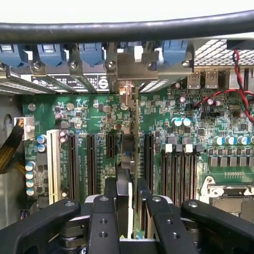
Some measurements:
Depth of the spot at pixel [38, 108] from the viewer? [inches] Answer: approx. 8.6 inches
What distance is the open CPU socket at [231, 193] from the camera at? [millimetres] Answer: approx. 237 millimetres
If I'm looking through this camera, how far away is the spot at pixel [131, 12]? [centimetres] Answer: approx. 7.1 centimetres
